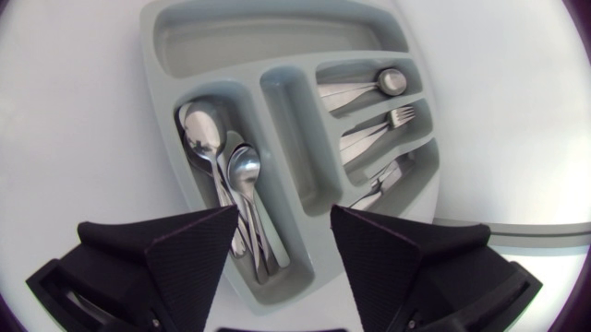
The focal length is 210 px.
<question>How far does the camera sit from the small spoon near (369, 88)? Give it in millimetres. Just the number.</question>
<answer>272</answer>
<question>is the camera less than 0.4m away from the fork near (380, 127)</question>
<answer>Yes</answer>
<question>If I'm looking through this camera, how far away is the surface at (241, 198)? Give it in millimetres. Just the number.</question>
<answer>163</answer>
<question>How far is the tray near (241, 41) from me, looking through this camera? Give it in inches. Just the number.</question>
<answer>7.2</answer>
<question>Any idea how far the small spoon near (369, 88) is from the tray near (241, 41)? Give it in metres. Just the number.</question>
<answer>0.186</answer>
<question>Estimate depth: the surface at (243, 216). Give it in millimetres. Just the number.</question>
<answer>165</answer>
